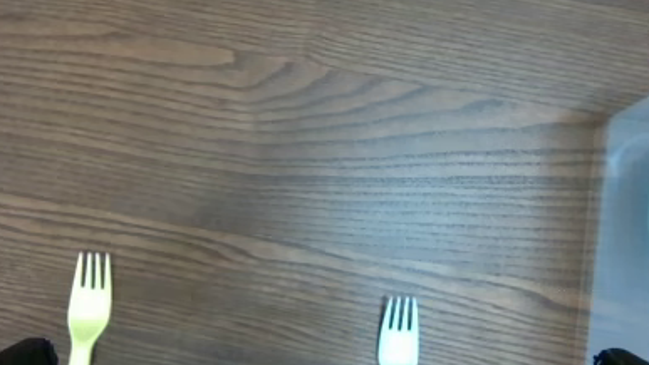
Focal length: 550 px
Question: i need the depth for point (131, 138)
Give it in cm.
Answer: approximately 36.2 cm

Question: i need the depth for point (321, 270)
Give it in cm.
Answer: approximately 35.7 cm

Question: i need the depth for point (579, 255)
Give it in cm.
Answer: approximately 36.3 cm

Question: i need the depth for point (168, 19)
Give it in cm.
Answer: approximately 37.2 cm

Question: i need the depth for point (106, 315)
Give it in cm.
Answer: approximately 34.5 cm

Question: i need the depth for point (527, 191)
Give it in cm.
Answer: approximately 36.7 cm

